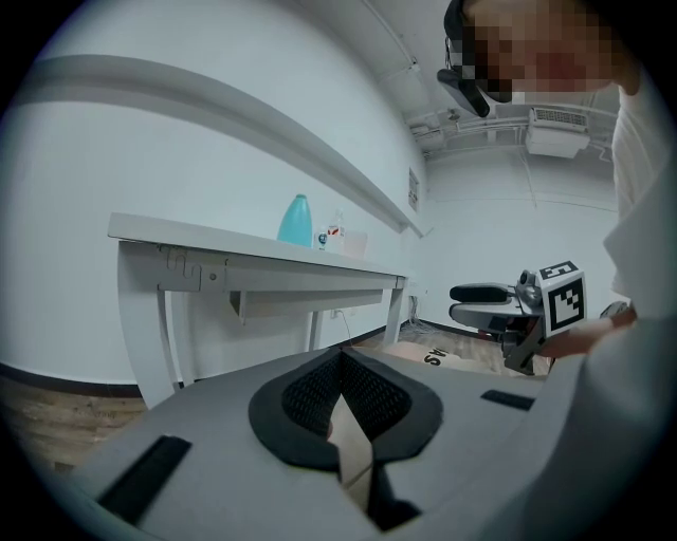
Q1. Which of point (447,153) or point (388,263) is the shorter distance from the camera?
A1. Point (388,263).

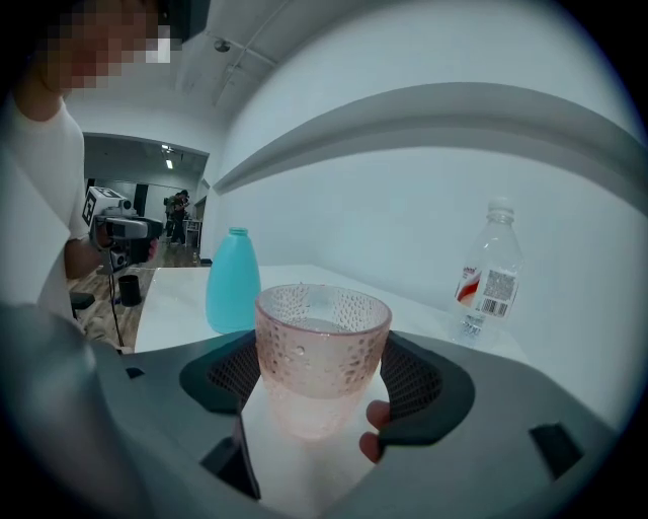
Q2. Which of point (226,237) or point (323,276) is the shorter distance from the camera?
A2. Point (226,237).

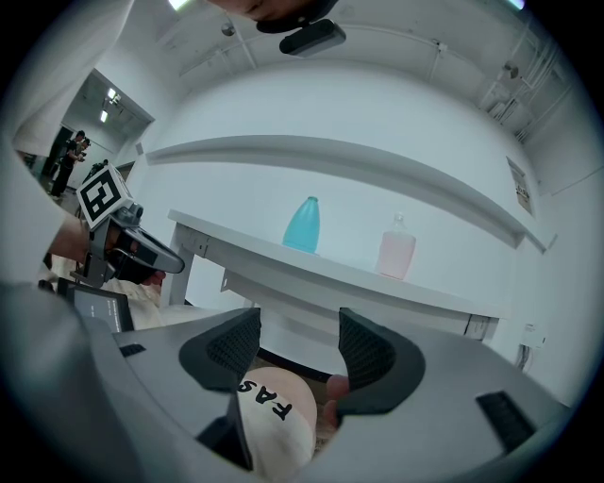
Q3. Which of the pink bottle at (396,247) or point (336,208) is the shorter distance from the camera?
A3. The pink bottle at (396,247).

